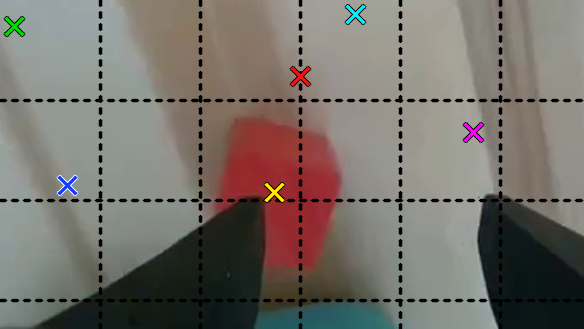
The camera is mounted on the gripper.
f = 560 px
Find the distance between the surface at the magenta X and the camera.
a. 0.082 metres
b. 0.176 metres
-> b
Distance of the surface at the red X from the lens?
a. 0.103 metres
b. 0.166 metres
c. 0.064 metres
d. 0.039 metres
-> b
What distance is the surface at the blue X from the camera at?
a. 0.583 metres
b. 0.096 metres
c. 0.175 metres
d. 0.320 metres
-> c
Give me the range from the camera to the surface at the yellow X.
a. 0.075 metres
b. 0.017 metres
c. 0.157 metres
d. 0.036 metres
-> c
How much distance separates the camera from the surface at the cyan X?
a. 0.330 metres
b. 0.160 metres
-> b
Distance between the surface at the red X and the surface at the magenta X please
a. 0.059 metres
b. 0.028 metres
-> a
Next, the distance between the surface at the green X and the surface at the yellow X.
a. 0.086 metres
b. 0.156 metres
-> a
